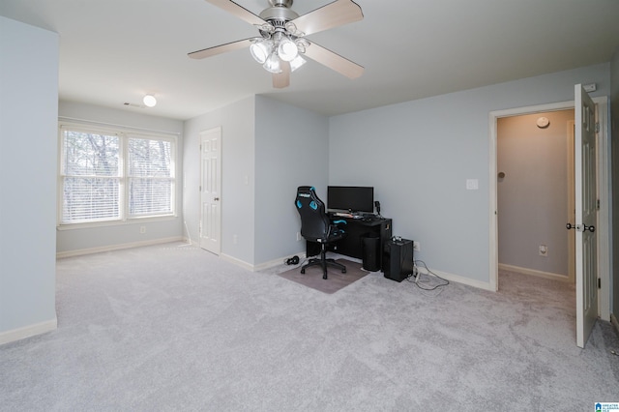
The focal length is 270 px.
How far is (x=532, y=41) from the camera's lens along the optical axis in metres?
2.14

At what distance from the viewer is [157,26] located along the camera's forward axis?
204 centimetres

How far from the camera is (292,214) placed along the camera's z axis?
4176 millimetres

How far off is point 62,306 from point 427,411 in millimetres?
3177

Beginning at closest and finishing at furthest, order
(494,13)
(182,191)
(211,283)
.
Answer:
(494,13) → (211,283) → (182,191)

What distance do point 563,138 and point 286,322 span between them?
157 inches

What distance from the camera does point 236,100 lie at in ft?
12.8

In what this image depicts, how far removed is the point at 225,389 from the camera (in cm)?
156

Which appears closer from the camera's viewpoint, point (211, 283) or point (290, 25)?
point (290, 25)

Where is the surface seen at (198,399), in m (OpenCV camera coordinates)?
(-0.61, 1.07, 1.47)

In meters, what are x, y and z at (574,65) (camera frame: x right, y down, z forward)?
(2.52, -1.34, 2.55)

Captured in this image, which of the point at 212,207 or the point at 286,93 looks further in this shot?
the point at 212,207

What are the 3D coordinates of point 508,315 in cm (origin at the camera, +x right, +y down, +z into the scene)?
(182, 101, 245)

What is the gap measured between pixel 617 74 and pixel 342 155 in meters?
3.06

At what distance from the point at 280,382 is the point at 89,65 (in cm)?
351

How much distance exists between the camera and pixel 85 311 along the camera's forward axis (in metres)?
2.44

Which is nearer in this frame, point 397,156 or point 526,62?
point 526,62

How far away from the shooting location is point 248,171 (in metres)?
3.73

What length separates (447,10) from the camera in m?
1.77

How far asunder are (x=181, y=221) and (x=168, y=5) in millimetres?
4448

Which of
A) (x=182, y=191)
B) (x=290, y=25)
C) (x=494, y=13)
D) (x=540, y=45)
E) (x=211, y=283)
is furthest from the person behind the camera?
(x=182, y=191)

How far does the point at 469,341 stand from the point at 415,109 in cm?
288

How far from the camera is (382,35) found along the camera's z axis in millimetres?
2084
